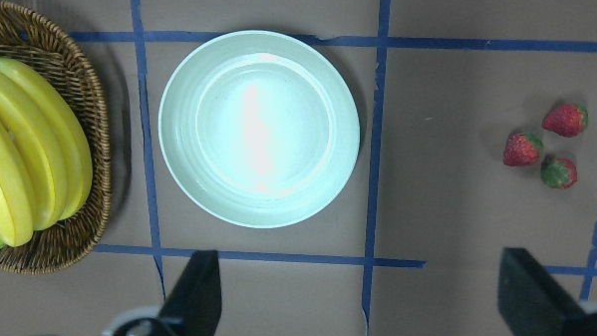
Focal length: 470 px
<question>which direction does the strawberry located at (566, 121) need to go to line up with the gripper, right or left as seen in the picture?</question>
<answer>Left</answer>
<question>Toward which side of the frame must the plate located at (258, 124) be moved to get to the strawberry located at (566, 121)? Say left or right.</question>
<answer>Right</answer>
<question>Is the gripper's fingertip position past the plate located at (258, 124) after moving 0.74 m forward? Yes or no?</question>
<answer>Yes</answer>
